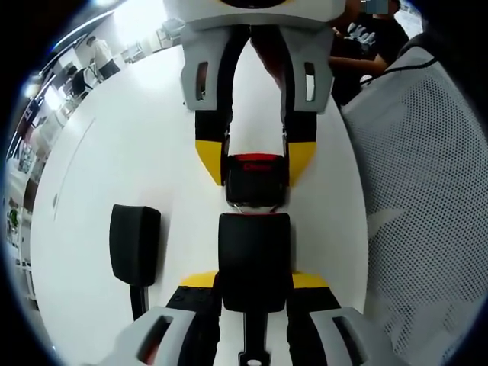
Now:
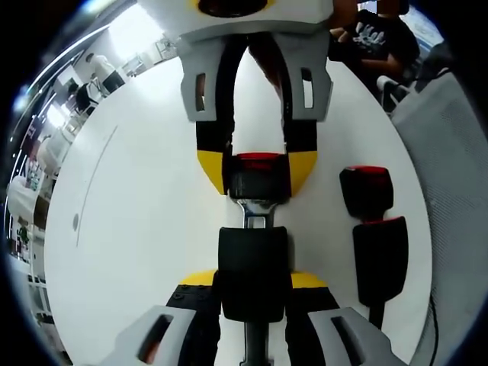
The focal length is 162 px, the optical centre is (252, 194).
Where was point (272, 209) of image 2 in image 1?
moved
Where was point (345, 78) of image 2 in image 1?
hidden
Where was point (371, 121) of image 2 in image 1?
hidden
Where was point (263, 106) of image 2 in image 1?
hidden
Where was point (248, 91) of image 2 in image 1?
hidden
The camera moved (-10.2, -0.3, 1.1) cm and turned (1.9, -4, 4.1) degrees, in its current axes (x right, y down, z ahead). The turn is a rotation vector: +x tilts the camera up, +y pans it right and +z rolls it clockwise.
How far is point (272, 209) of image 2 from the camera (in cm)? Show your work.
Match in image 1: it moved, so can't triangulate
Estimated depth ≈ 13.9 cm
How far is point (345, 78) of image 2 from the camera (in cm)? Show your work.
Match in image 1: hidden, so can't triangulate
Estimated depth ≈ 22.1 cm
